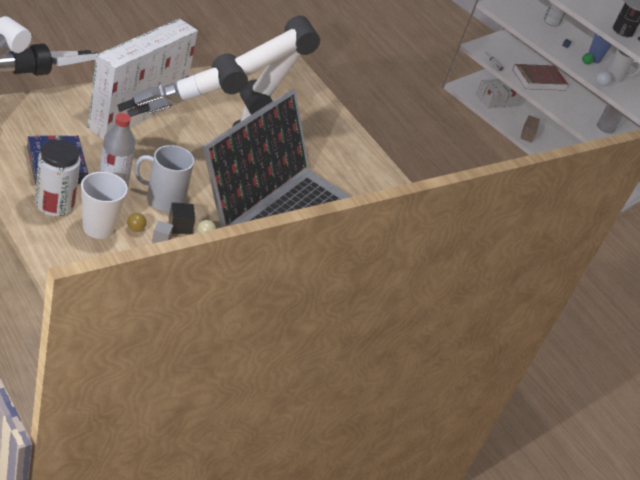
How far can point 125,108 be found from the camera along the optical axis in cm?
223.2

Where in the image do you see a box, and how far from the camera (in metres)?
(139, 71), 2.295 metres

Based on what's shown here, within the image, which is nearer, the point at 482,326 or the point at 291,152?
the point at 482,326

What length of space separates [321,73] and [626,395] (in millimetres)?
1621

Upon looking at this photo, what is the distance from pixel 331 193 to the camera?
2.39 meters

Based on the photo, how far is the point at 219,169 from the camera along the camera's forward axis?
2.16m

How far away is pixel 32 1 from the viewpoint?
374.9 cm

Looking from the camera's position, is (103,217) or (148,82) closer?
(103,217)

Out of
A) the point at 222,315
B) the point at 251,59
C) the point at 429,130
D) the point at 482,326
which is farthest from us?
the point at 429,130

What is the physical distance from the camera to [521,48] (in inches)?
156.35

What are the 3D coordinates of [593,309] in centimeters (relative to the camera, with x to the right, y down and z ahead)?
(86.1, 21.9, 328.4)

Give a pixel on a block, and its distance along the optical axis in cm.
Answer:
(182,218), 215.6 cm

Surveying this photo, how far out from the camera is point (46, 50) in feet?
7.65

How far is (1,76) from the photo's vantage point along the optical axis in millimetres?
3397

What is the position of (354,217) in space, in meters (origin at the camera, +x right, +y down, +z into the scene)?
(0.050, -0.033, 1.525)

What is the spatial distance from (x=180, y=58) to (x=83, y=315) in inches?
46.30

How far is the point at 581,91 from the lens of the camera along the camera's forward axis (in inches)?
151.51

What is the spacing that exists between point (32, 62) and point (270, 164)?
57.7 centimetres

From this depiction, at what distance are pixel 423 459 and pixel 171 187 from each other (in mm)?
840
